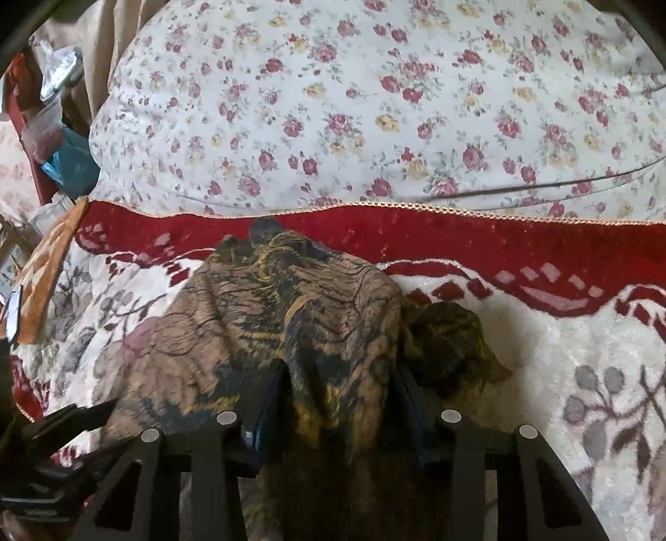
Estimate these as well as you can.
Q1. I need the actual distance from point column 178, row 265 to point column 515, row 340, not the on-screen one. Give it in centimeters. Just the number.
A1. 38.2

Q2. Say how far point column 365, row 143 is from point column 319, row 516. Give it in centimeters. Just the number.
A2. 32.8

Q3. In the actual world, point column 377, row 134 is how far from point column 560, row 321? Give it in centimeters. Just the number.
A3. 26.6

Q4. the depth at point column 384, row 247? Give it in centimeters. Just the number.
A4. 26.7

